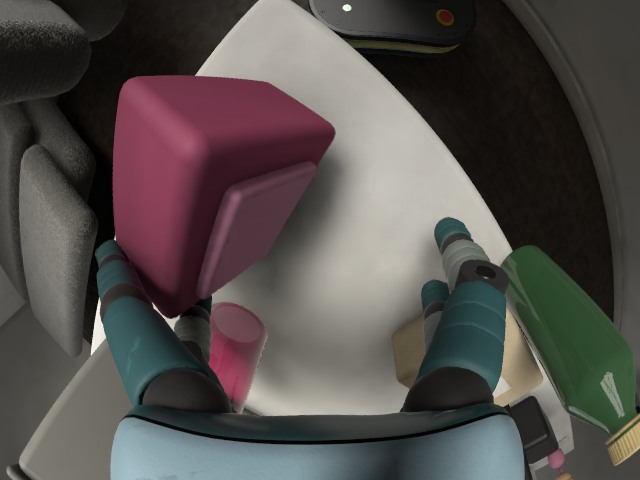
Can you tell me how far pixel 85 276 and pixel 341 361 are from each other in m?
1.08

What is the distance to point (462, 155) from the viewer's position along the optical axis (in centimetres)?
79.2

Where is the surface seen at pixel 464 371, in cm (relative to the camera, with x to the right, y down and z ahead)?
(2.8, 2.5, 4.1)

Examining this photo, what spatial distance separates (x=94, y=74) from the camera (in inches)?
28.97

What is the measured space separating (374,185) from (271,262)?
8.8cm

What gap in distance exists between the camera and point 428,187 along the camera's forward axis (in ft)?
0.48

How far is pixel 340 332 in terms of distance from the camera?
0.20m

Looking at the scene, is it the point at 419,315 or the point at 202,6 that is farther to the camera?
the point at 202,6

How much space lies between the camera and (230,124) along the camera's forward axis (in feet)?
0.19

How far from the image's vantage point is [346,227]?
0.536 feet

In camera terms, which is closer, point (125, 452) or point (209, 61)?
point (125, 452)

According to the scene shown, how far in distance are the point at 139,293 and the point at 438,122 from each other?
0.93 meters

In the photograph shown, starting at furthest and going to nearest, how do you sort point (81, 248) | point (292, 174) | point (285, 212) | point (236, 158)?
point (81, 248)
point (285, 212)
point (292, 174)
point (236, 158)

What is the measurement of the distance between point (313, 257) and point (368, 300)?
5.3 centimetres

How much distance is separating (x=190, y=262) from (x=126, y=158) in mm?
40

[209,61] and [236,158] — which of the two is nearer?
[236,158]

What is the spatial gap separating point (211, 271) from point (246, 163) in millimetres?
43

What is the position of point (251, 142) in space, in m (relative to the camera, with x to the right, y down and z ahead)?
(-0.018, -0.025, 0.063)

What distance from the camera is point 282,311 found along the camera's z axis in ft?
0.66

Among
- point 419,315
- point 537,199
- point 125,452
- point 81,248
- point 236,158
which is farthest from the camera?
point 537,199

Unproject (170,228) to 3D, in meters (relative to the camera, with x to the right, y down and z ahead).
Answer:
(-0.041, -0.003, 0.063)

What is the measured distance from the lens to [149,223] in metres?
0.07

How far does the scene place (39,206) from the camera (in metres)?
0.53
